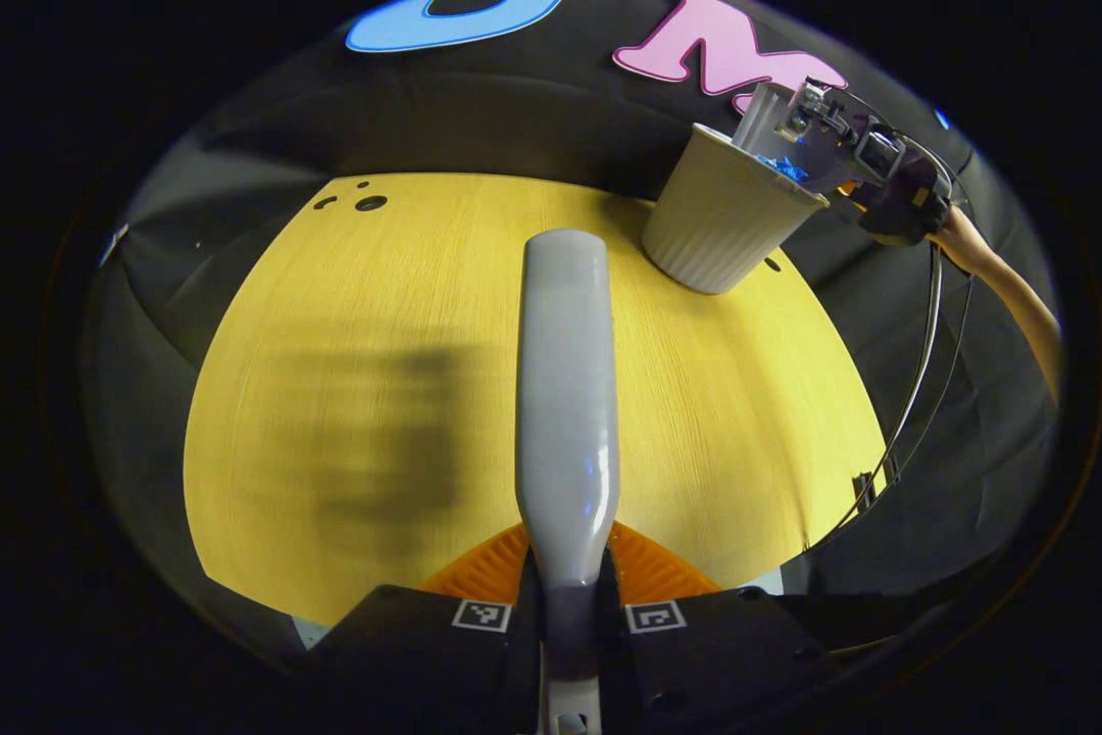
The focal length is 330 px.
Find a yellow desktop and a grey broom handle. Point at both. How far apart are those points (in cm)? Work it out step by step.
Yellow desktop: pixel (347, 337), depth ≈ 21.8 cm
Grey broom handle: pixel (567, 389), depth ≈ 9.7 cm
Difference in the image plane ≈ 18.5 cm
Depth difference = 21.8 − 9.7 = 12.1 cm
Straight-line distance = √(difference in the image plane² + depth difference²) = √(18.5² + 12.1²) = 22.1 cm
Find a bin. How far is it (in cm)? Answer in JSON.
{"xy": [725, 219], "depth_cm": 25.3}
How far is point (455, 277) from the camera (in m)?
0.273
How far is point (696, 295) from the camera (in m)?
0.353
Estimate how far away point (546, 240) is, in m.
0.115
